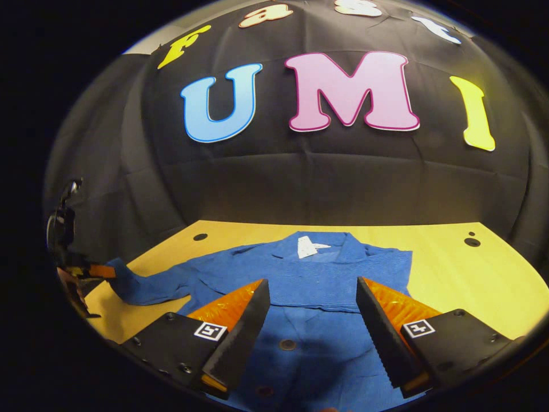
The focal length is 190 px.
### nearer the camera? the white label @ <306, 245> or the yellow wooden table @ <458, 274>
the yellow wooden table

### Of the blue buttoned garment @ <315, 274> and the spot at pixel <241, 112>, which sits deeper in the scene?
the spot at pixel <241, 112>

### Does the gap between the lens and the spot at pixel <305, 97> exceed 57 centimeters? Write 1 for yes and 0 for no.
0

